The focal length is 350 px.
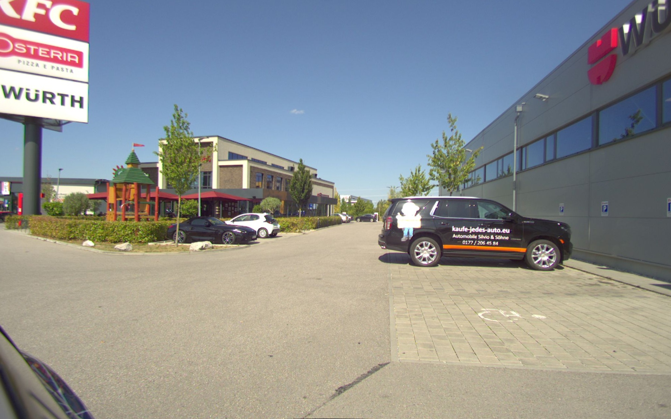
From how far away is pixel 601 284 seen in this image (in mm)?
7315

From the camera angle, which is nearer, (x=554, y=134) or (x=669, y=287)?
(x=669, y=287)

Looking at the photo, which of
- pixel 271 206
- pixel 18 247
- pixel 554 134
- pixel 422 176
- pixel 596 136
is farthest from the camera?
pixel 422 176

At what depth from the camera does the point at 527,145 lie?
16.1 metres

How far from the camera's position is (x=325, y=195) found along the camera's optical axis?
59358 millimetres

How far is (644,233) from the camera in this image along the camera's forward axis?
27.5 ft

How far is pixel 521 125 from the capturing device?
53.2 feet

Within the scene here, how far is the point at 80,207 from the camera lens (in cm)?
2529

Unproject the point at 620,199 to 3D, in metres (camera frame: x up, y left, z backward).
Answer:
(0.22, -7.70, -9.27)

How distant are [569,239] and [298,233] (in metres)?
18.8

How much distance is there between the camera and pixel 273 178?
137 ft

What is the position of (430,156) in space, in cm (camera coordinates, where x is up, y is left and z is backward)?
(227, -449, -1563)

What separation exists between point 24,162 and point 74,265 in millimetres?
27760

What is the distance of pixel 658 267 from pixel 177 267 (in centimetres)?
1197

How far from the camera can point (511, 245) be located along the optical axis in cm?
931

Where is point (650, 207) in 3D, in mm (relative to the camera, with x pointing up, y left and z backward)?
(13, -7490, -8149)

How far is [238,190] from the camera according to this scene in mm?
31683

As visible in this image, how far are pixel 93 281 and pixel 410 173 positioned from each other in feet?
81.7

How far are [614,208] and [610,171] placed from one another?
1025 millimetres

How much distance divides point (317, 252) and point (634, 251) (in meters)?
9.26

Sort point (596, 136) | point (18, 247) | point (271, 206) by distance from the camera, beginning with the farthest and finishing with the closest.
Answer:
point (271, 206), point (18, 247), point (596, 136)

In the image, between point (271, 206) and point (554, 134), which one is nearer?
point (554, 134)
